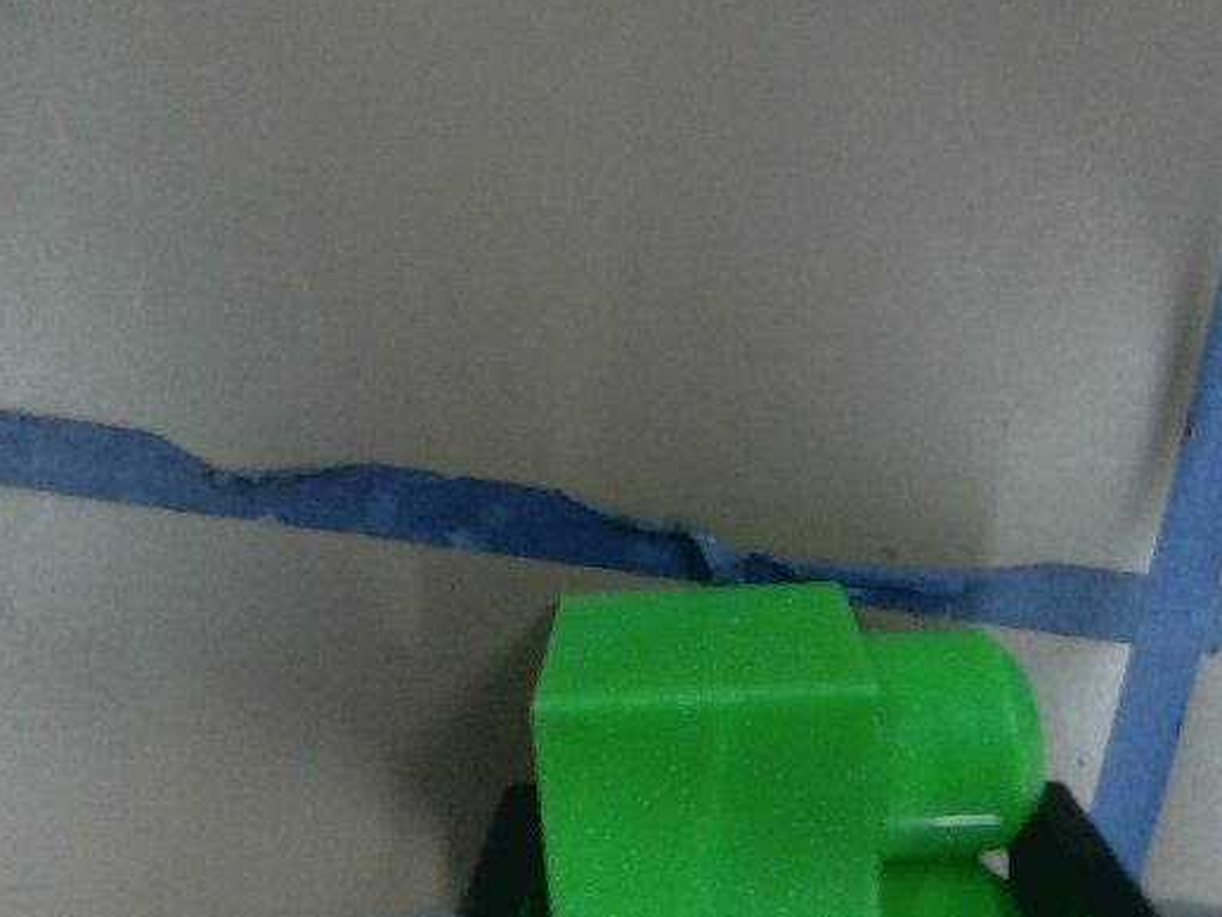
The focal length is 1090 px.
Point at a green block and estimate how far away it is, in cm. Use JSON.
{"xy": [778, 785], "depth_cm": 11.7}
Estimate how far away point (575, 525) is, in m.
0.144
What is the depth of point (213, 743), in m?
0.150
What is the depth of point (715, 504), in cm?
14.4
